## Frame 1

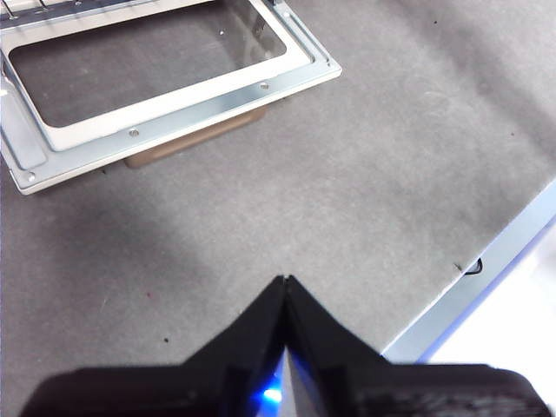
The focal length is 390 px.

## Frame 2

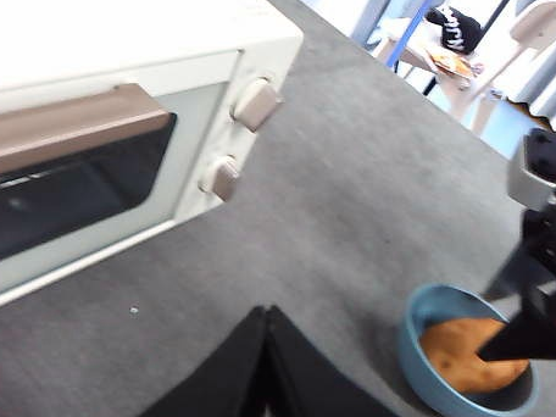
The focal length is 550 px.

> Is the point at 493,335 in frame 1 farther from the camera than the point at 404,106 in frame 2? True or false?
false
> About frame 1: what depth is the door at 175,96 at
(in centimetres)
about 34 cm
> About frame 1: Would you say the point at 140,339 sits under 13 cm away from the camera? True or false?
false
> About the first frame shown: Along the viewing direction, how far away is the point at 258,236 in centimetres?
about 34 cm
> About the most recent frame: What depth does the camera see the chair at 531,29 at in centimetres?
about 166 cm
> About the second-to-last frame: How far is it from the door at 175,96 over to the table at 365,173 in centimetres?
about 20 cm
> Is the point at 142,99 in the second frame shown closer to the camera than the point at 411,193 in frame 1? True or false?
true
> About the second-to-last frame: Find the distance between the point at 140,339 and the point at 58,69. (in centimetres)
about 26 cm
